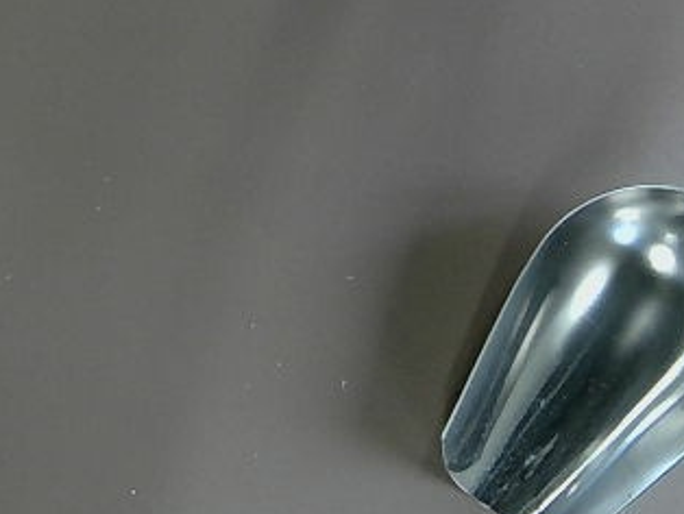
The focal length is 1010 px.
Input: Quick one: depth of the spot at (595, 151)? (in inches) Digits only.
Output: 16.3
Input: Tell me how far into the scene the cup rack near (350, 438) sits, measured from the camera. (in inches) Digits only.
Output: No cup rack visible.
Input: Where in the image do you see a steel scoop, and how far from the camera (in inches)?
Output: (611, 366), 15.4 in
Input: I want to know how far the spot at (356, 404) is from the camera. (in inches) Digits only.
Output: 16.1
